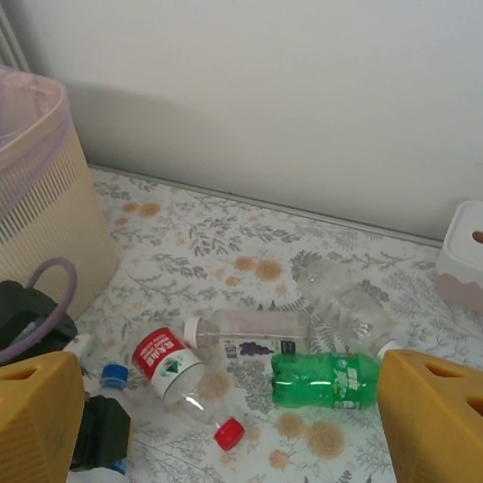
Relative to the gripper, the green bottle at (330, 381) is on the right.
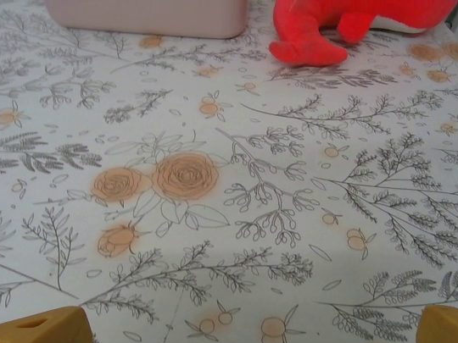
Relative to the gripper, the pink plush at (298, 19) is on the right.
